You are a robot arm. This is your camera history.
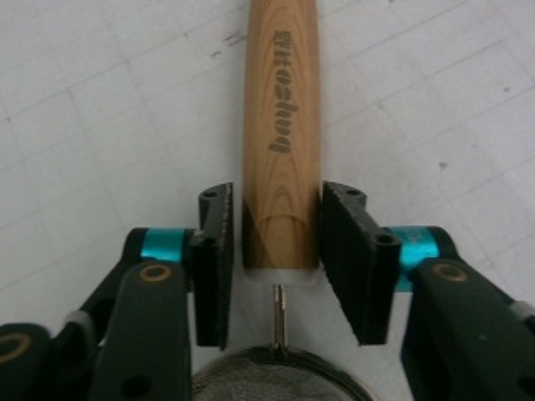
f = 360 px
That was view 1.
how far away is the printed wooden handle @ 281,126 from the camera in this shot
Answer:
0.089m
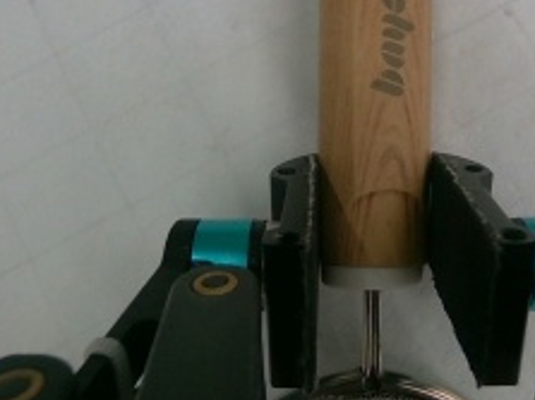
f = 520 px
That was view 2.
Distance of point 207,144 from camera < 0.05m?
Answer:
no
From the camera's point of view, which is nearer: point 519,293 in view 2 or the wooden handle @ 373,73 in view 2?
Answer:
point 519,293 in view 2
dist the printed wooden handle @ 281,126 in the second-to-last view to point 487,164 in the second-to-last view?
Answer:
0.068m
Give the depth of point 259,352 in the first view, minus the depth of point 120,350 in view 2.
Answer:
0.027m
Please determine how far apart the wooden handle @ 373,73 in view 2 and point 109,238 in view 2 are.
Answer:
0.064m
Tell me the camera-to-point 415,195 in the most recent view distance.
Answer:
0.082m
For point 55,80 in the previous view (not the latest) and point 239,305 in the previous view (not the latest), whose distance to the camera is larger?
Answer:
point 55,80 in the previous view (not the latest)
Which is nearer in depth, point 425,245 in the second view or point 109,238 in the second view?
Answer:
point 425,245 in the second view
